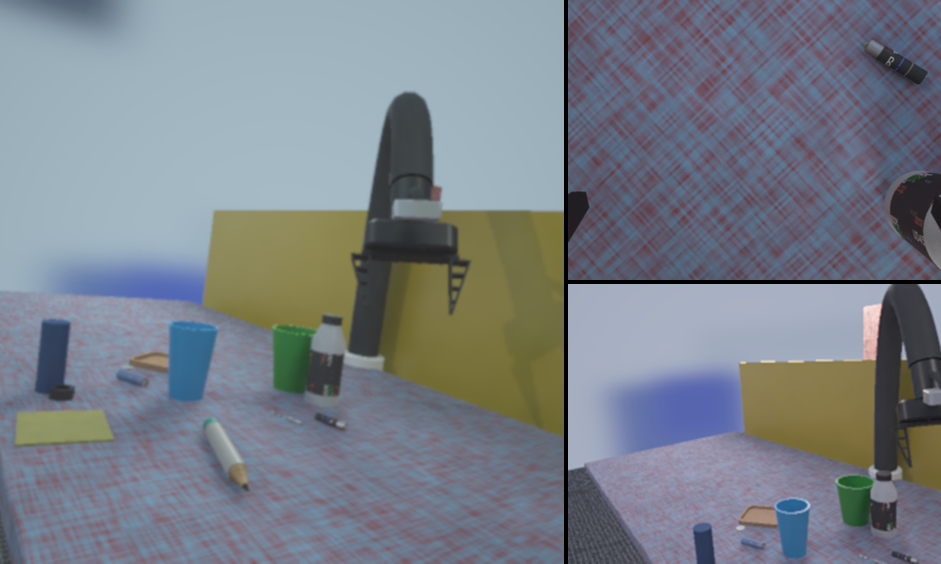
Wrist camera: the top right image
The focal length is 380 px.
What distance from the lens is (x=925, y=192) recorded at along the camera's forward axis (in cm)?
20.4

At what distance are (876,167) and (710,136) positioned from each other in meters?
0.120

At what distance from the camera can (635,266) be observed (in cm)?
27.8

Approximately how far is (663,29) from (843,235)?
19.6 cm

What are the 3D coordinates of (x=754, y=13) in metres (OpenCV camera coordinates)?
(0.000, -0.090, 0.271)

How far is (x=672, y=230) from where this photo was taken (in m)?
0.276

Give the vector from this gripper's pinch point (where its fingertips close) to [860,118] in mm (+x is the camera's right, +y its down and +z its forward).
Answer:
(73, -35, 145)

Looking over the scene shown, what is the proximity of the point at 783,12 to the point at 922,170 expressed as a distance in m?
0.147

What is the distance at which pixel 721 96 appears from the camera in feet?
0.896

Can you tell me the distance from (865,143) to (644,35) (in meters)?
0.177

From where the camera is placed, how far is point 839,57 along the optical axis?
26.6cm

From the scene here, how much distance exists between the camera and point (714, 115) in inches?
10.77

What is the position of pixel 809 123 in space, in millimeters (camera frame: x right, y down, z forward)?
(39, -11, 268)

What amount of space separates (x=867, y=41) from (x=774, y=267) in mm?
173

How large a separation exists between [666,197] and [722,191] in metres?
0.041

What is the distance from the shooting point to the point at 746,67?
0.272m

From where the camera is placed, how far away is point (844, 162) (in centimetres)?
26.6

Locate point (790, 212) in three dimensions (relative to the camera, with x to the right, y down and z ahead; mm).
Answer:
(25, 51, 269)

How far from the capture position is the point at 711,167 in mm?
274
